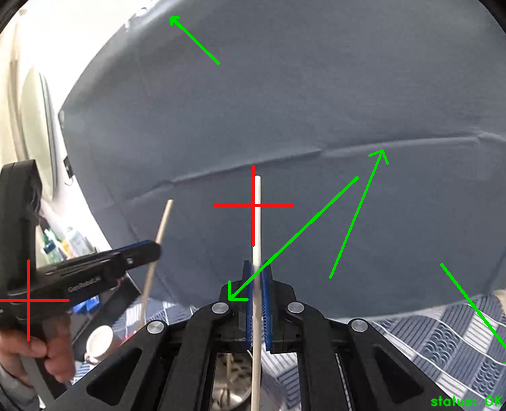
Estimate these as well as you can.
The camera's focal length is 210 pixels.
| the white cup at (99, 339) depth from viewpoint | 31.5 centimetres |
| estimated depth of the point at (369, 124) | 17.5 centimetres |
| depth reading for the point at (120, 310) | 48.6 centimetres |
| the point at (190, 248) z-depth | 34.7 centimetres |
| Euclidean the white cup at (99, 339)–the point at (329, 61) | 65.8 centimetres |
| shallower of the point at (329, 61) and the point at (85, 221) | The point at (329, 61) |
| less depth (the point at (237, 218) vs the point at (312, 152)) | The point at (312, 152) |
